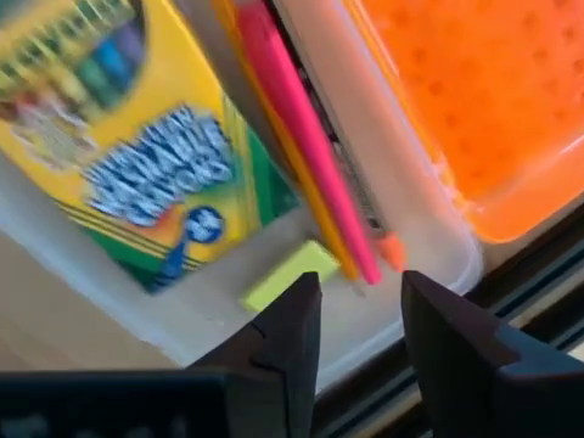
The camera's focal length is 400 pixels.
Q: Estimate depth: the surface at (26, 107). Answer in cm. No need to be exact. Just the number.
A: 13
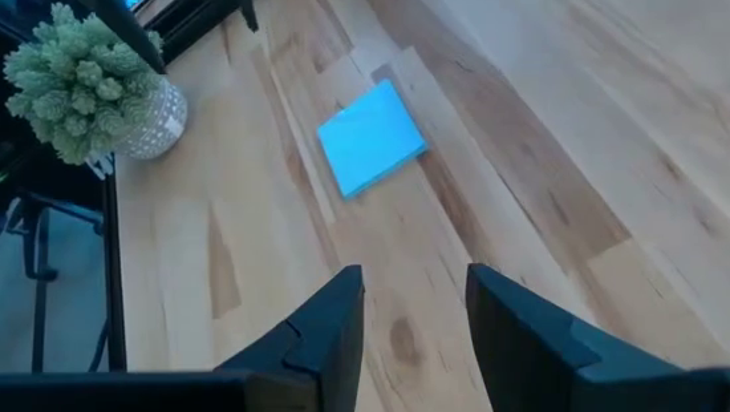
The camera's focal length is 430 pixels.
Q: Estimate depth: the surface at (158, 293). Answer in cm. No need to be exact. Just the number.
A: 40
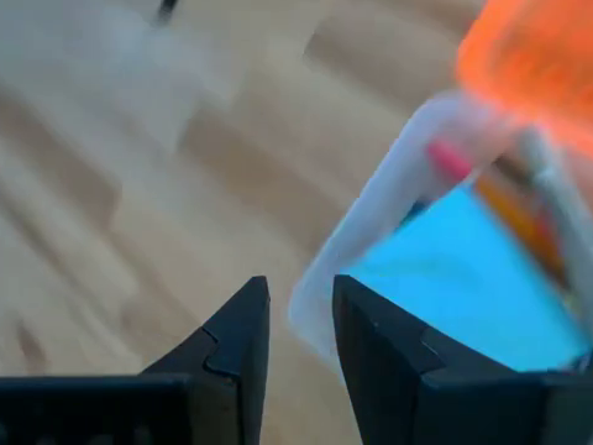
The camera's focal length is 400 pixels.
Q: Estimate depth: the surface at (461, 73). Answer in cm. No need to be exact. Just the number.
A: 20
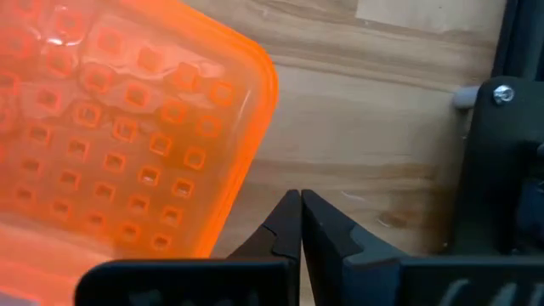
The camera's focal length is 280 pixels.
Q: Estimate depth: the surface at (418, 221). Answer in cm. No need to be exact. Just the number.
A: 17
